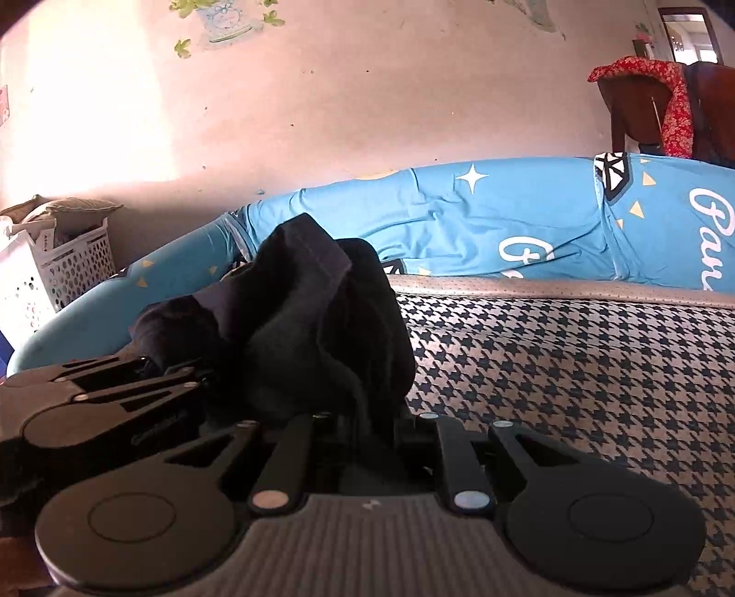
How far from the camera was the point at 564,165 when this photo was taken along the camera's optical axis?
0.374 meters

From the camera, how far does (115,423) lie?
0.296 feet

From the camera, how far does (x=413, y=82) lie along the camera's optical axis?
856 mm

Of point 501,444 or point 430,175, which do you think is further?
point 430,175

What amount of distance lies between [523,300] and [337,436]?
0.390 metres

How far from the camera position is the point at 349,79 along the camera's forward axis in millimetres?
797

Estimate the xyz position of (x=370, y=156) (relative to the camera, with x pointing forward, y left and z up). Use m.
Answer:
(0.911, 0.003, 0.465)

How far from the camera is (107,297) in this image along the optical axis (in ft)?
1.489

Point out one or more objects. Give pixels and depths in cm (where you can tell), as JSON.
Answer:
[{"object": "black garment", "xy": [322, 322]}, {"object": "basket", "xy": [60, 276]}, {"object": "houndstooth bed", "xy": [574, 368], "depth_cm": 28.9}]

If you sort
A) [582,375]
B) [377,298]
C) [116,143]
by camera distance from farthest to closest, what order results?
[116,143], [582,375], [377,298]

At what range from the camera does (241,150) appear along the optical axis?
2.576 feet

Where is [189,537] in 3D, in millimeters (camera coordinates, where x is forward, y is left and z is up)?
(42, 30, -36)

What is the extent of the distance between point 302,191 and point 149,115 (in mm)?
534

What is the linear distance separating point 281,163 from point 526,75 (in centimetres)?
96.0

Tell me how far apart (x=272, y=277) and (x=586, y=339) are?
0.320m

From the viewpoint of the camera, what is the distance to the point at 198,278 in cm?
61.1

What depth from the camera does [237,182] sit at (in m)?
0.816

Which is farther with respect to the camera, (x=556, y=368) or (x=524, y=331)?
(x=524, y=331)
